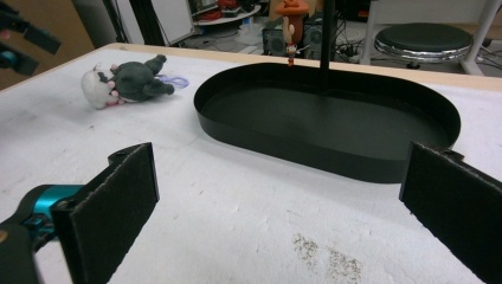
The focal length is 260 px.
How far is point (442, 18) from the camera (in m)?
1.44
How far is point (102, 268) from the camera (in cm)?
6.1
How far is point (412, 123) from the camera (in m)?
0.28
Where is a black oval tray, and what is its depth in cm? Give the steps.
Position in the image: (340, 126)
Opposite edges: (194, 98), (453, 141)
Size in the image = √((453 − 194)² + (141 − 98)²) = 263 px
Physical size ≈ 29.1 cm
Depth = focal length × physical size ÷ size in the image = 260 × 29.1 ÷ 263 = 28.8 cm
